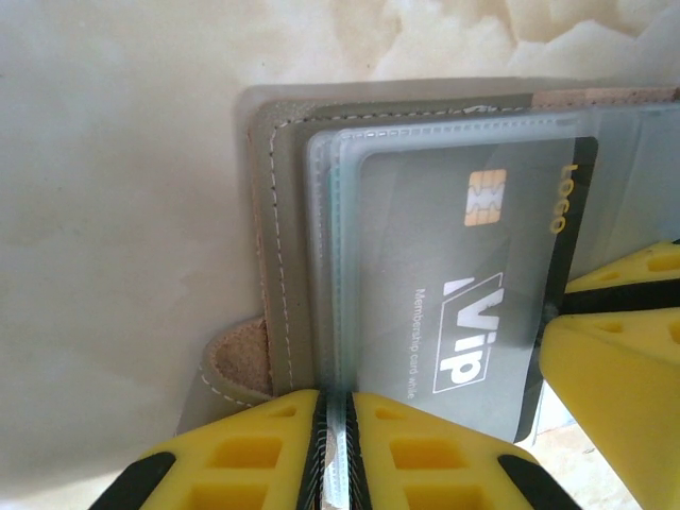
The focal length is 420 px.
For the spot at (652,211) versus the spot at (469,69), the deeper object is the spot at (652,211).
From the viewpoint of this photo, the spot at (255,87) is 7.0 cm away.
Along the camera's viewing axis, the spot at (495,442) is 6.8 cm out.
